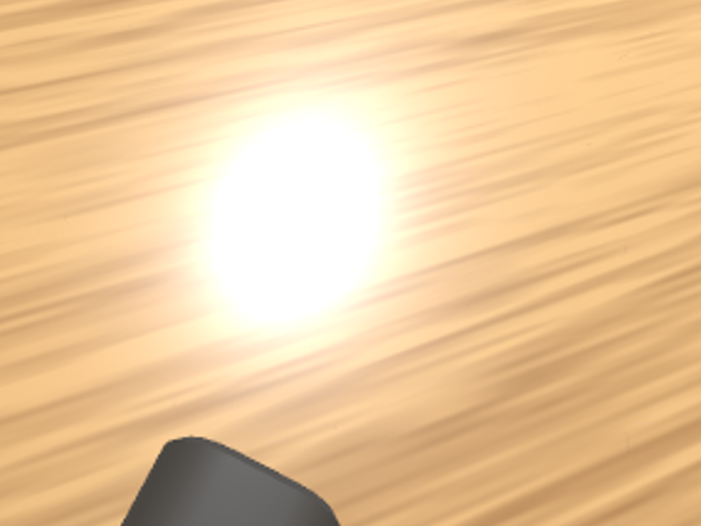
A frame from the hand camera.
the surface at x=53, y=460 observed depth (millimetres): 169
the surface at x=324, y=107 depth from viewpoint (millimetres): 259
lens-to-surface at x=299, y=369 distance (millimetres): 204
